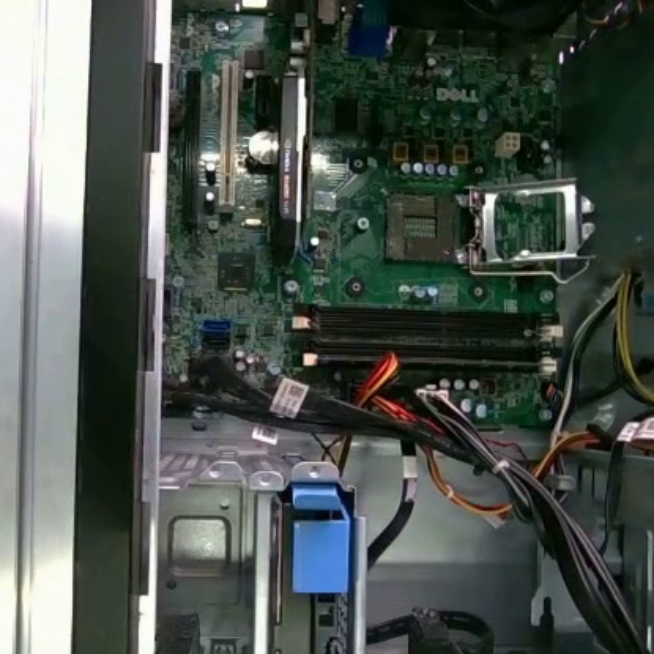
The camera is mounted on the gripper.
1. Quick check: width of the blue bracket at pixel (322,528)? Tell me briefly.
Close to 0.021 meters.
2. How much does the blue bracket at pixel (322,528) measure along its longest side? Answer in a sentence.
It measures roughly 0.040 meters.
